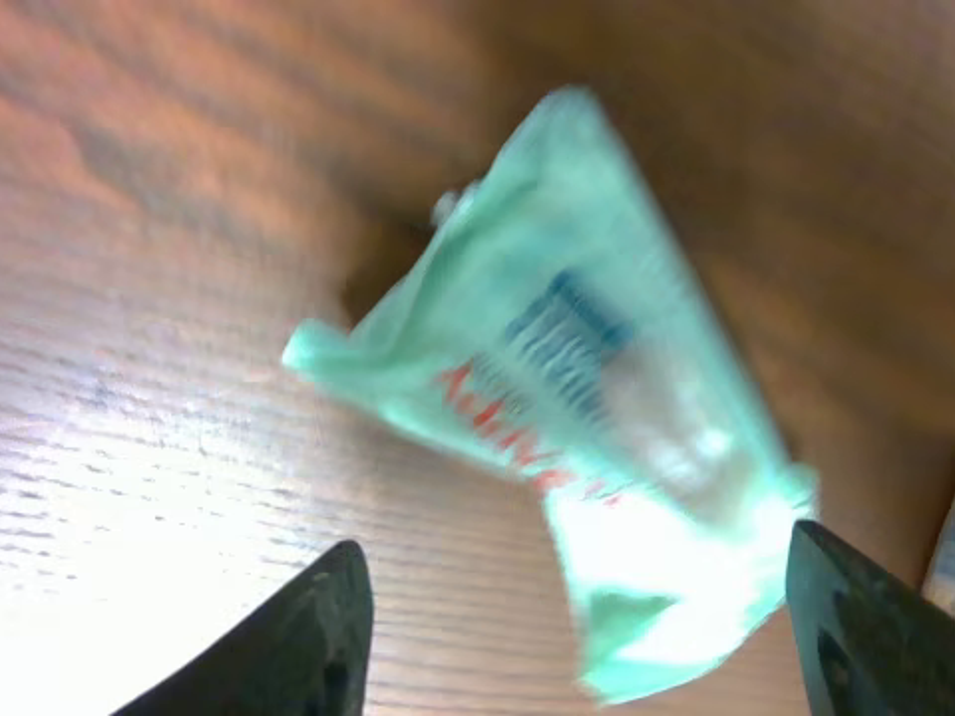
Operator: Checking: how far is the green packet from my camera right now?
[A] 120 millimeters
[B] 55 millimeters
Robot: A
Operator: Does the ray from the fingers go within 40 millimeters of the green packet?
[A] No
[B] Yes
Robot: B
